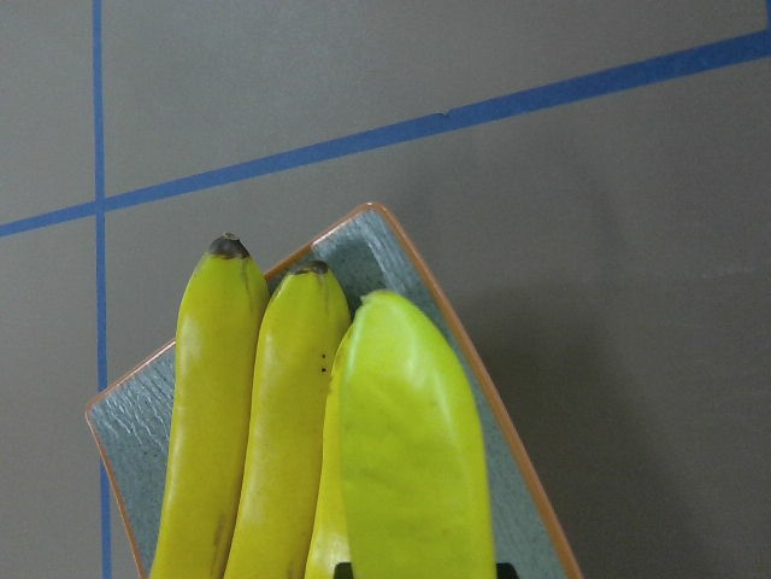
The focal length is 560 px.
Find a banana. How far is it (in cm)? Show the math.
Pixel: (223, 304)
Endpoints: (173, 403), (249, 414)
Size in pixels = sqrt((249 - 173)^2 + (414 - 403)^2) = 77 px
Actual size ≈ 3.0 cm
Distance from the camera = focal length * actual size / size in pixels = 560 * 3.0 / 77 = 21.8 cm
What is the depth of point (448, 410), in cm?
15.5
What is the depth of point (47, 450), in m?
0.43
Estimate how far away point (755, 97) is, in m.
0.20
